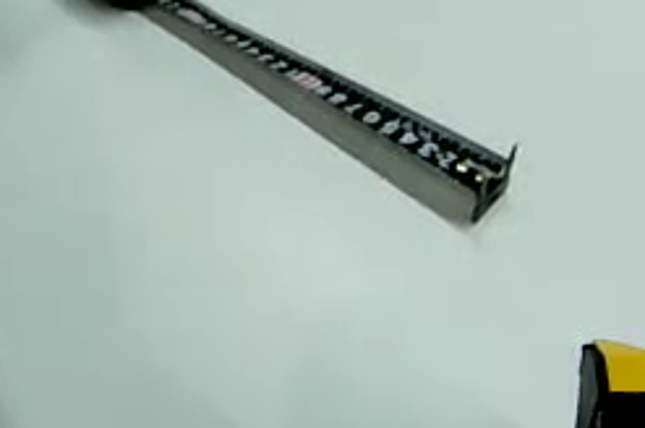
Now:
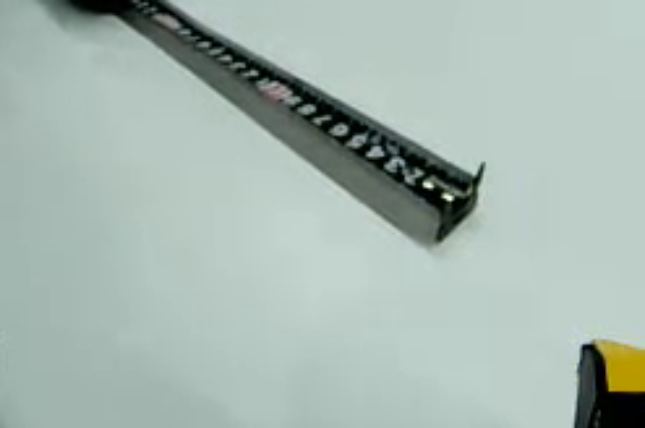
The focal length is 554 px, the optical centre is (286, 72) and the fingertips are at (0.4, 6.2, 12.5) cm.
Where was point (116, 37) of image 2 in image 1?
[139, 33]
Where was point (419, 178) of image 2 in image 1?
[452, 162]
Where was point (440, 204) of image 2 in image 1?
[474, 186]
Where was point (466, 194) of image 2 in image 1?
[499, 175]
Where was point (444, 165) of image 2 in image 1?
[477, 149]
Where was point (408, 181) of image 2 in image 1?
[442, 164]
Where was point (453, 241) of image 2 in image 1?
[487, 221]
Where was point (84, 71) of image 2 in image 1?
[107, 66]
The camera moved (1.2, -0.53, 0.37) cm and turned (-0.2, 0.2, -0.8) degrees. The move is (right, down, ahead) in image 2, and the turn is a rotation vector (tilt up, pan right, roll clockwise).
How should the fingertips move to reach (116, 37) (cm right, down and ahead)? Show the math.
Same point in image 1: (139, 33)
Lens distortion: too large to triangulate
Depth ≈ 32.1 cm
Right of the camera ≈ -10.2 cm
Down from the camera ≈ -2.1 cm
From the fingertips = (right, down, depth) − fingertips = (-10.2, -2.1, 32.1) − (0.4, 6.2, 12.5) = (-10.6, -8.3, 19.6) cm
Between the fingers? no
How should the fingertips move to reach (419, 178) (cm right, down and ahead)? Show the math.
Same point in image 1: (452, 162)
Lens distortion: small
Corrected for the turn = (452, 162) rotated by (0.2, -0.2, 0.8) degrees = (449, 162)
Parallax in x = 449 − 419 = 30 px
Pixels from centre = 449 − 286 = 163 px
Depth = (focal length × move right − pixels from centre × move ahead) ÷ parallax = (554 × 1.2 − 163 × 0.37) ÷ 30 = (664.8 − 60.31) ÷ 30 = 604.49 ÷ 30 = 20.1 cm
Right of the camera ≈ 5.0 cm
Down from the camera ≈ 4.0 cm
From the fingertips = (right, down, depth) − fingertips = (5.0, 4.0, 20.1) − (0.4, 6.2, 12.5) = (4.6, -2.2, 7.6) cm
Between the fingers? no
